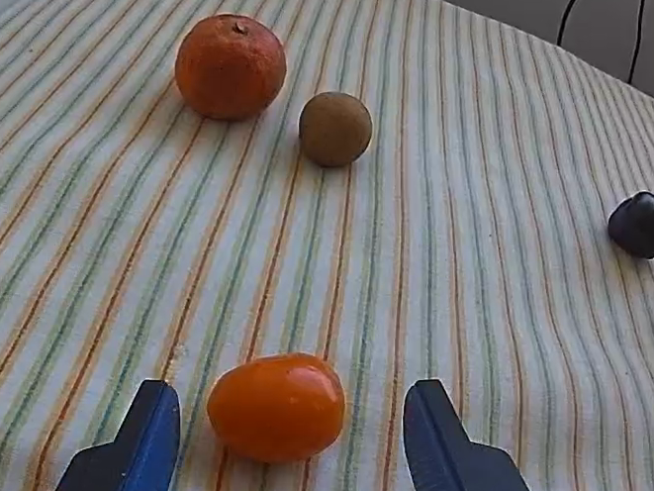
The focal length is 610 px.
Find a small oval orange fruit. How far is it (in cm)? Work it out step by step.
Position in the image: (275, 408)
Opposite edges: (209, 421), (347, 399)
Apparent size = √((347 − 209)² + (421 − 399)²) = 140 px
Actual size ≈ 2.9 cm
Distance = focal length × actual size / apparent size = 610 × 2.9 / 140 = 12.6 cm
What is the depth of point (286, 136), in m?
0.213
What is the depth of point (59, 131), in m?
0.187
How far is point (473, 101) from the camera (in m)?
0.265
